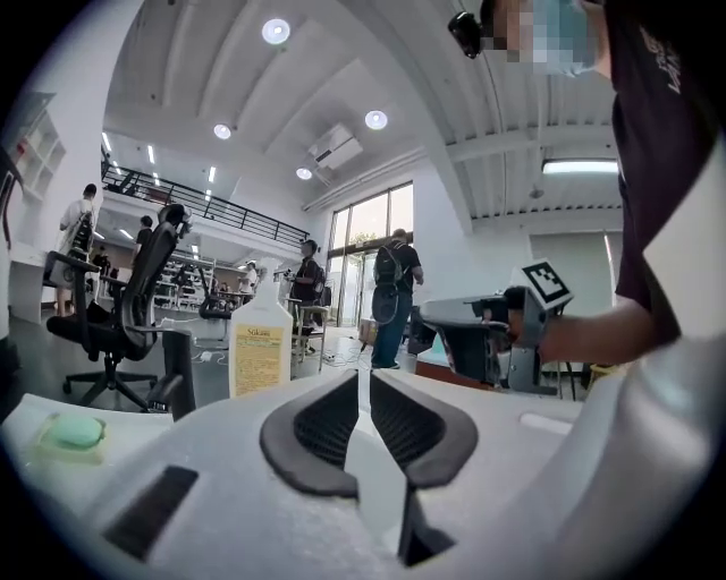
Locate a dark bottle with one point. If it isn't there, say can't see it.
can't see it
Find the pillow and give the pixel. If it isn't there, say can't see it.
can't see it
